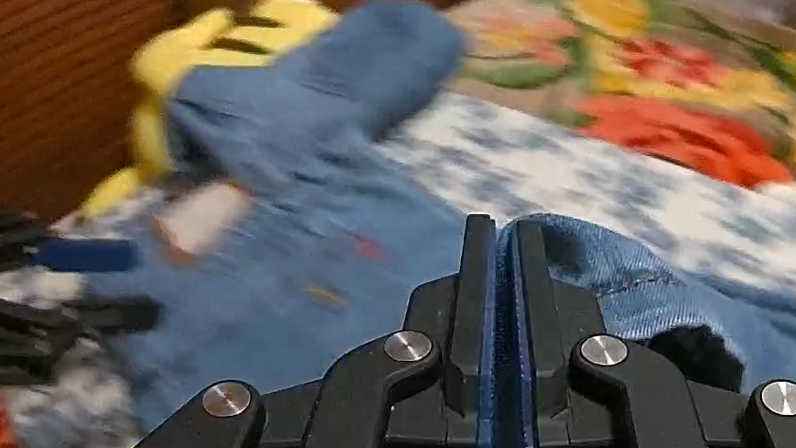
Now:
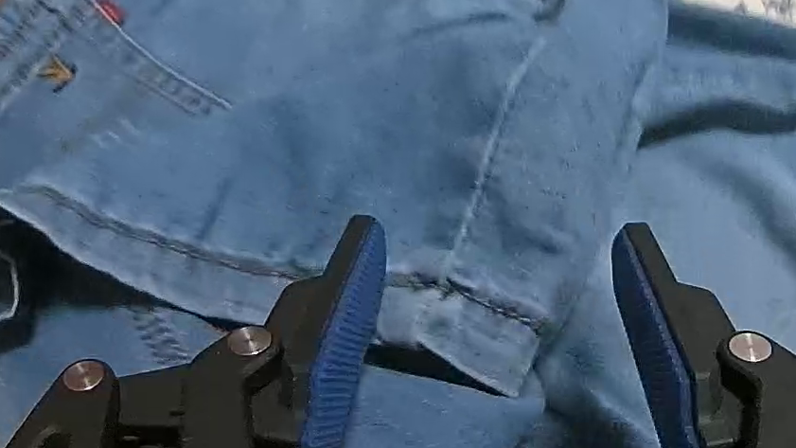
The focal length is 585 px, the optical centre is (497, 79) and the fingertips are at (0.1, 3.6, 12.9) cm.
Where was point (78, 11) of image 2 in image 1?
[337, 241]
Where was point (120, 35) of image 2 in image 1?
[380, 273]
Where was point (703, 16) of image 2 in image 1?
out of view
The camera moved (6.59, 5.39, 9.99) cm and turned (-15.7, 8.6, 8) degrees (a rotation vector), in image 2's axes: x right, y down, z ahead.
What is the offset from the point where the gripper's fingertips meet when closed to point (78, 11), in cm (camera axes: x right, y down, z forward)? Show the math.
In image 1: (337, 241)
Lens distortion: too large to triangulate
Estimated depth: about 22.5 cm
Right of the camera: about -20.0 cm
Down from the camera: about -3.2 cm
From the fingertips = (right, down, depth) - fingertips = (-20.0, -3.2, 22.5) - (0.1, 3.6, 12.9) = (-20.1, -6.8, 9.6) cm
If I closed now, would that point be between the fingertips? no
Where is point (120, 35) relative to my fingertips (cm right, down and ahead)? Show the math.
In image 1: (380, 273)
Lens distortion: too large to triangulate
Estimated depth: about 22.4 cm
Right of the camera: about -17.0 cm
Down from the camera: about -2.0 cm
From the fingertips = (right, down, depth) - fingertips = (-17.0, -2.0, 22.4) - (0.1, 3.6, 12.9) = (-17.1, -5.6, 9.5) cm
If I closed now, would that point be between the fingertips? no
